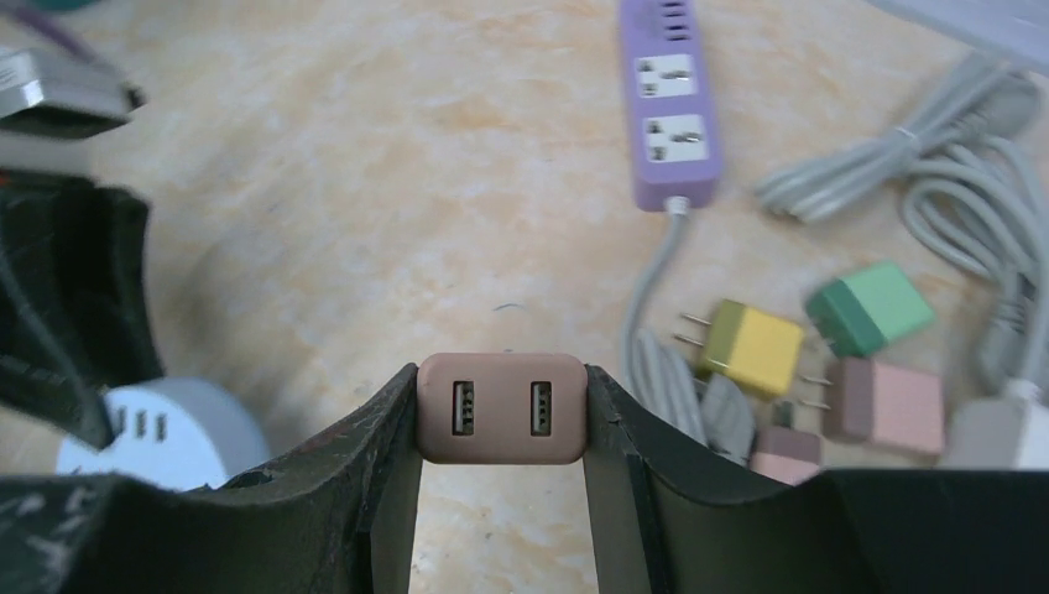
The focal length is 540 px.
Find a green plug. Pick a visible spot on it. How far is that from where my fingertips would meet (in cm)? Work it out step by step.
Where the fingertips would meet: pixel (510, 374), depth ≈ 14.9 cm
Green plug: pixel (869, 308), depth ≈ 27.4 cm
Ahead = object depth − fingertip depth = 27.4 − 14.9 = 12.5 cm
Right of the fingertips ≈ 18.2 cm
Down from the fingertips ≈ -1.6 cm
Distance = √(ahead² + right² + down²) = √(12.5² + 18.2² + (-1.6)²) = 22.1 cm
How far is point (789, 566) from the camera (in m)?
0.042
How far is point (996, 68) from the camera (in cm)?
30.1
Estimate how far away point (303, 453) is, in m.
0.085
